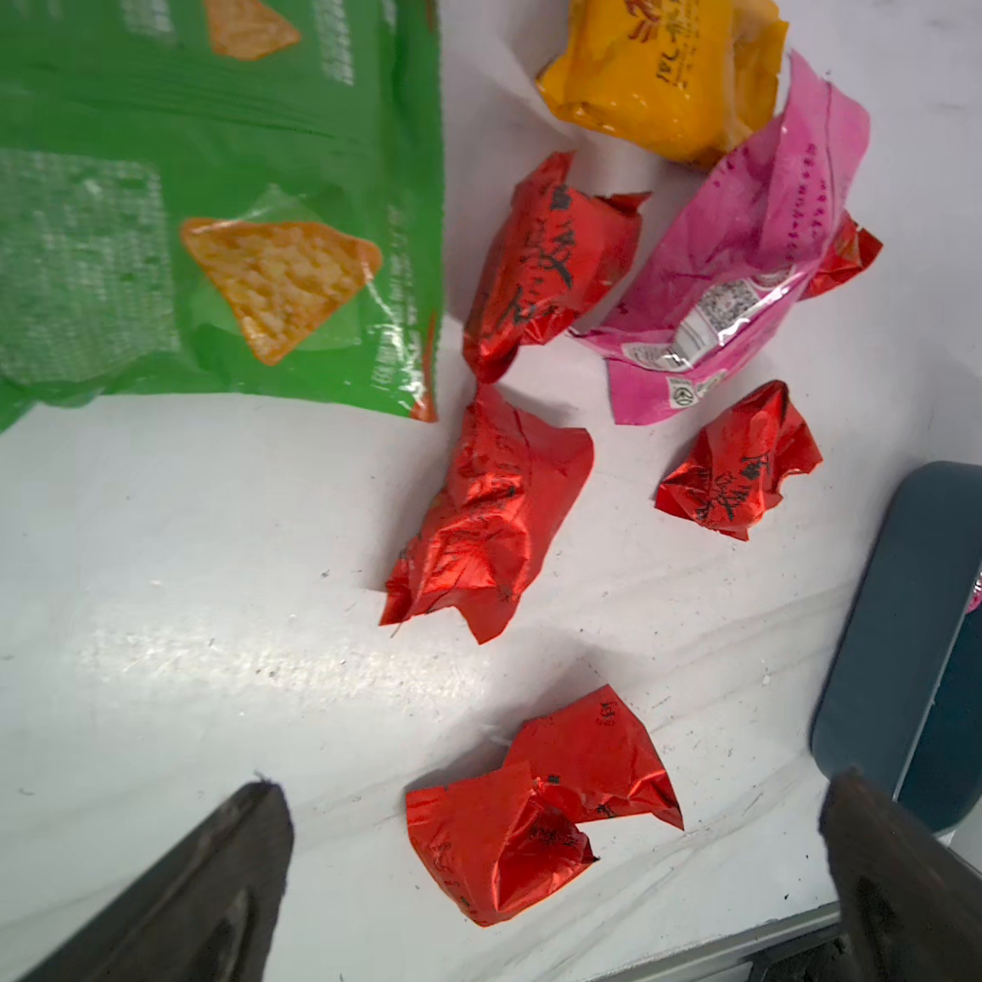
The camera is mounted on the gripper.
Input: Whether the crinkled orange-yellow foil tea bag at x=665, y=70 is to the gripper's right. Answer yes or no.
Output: Yes.
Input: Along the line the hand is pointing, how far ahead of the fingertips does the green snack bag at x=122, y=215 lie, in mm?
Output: 62 mm.
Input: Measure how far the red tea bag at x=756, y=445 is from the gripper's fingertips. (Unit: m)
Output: 0.183 m.
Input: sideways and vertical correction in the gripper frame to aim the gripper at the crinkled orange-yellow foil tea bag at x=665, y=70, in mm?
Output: 44 mm to the right and 114 mm up.
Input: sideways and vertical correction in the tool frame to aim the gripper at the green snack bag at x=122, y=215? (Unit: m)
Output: 0.082 m to the left and 0.080 m up.
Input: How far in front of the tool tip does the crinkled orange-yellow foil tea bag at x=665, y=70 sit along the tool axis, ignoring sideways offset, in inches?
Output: 6.1 in.
